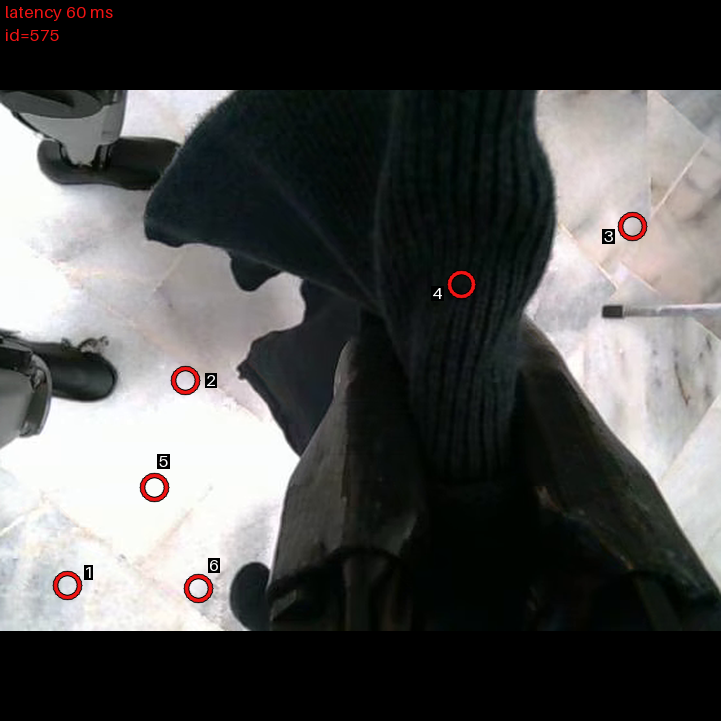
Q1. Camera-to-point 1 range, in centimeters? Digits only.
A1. 69.1

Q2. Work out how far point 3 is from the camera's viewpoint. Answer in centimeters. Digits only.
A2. 92.5

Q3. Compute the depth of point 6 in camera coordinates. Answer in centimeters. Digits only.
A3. 73.9

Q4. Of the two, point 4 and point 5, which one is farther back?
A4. point 5

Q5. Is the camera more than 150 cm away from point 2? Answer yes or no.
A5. no

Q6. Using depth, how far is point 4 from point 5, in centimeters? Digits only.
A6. 75.1

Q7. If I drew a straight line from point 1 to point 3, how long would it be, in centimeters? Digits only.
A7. 106.2

